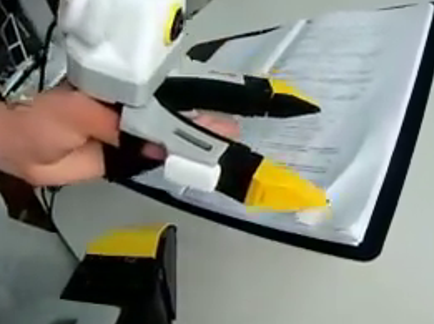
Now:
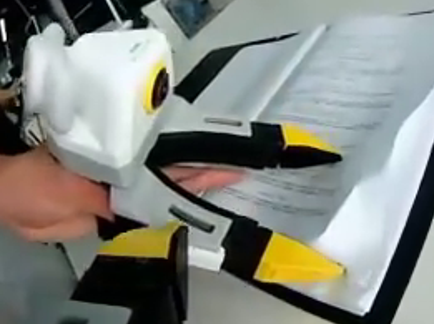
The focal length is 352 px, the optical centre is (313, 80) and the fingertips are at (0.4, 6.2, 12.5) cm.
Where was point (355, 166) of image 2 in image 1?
[338, 129]
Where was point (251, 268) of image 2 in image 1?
[243, 188]
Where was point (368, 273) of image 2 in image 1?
[355, 209]
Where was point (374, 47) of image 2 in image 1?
[352, 35]
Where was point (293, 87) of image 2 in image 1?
[281, 69]
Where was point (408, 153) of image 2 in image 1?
[385, 119]
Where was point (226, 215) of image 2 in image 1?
[223, 140]
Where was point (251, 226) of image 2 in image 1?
[245, 151]
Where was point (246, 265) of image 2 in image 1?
[239, 185]
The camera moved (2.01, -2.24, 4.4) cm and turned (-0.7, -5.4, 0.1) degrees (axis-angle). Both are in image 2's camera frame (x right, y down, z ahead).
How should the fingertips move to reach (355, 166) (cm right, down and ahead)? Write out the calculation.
Match in image 1: (338, 129)
Lens distortion: small
Without the rotation = (338, 129) rotated by (0.7, 5.4, -0.1) degrees = (372, 125)
Disparity in y = 125 − 166 = -41 px
Pixels from centre = 125 − 80 = 45 px
Depth = (focal length × move down − pixels from centre × move ahead) / disparity = (352 × (-2.24) − 45 × 4.4) / (-41) = (-788.48 − 198) / (-41) = -986.48 / (-41) = 24.1 cm
Right of the camera ≈ 2.9 cm
Down from the camera ≈ 6.1 cm
From the fingertips = (right, down, depth) − fingertips = (2.9, 6.1, 24.1) − (0.4, 6.2, 12.5) = (2.5, -0.1, 11.6) cm
Would closing now pinch that exact spot? no
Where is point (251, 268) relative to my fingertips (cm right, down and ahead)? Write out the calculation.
Match in image 1: (243, 188)
Lens distortion: too large to triangulate
Depth ≈ 15.8 cm
Right of the camera ≈ -3.1 cm
Down from the camera ≈ 9.5 cm
From the fingertips = (right, down, depth) − fingertips = (-3.1, 9.5, 15.8) − (0.4, 6.2, 12.5) = (-3.5, 3.3, 3.3) cm
Would closing now pinch that exact spot? no
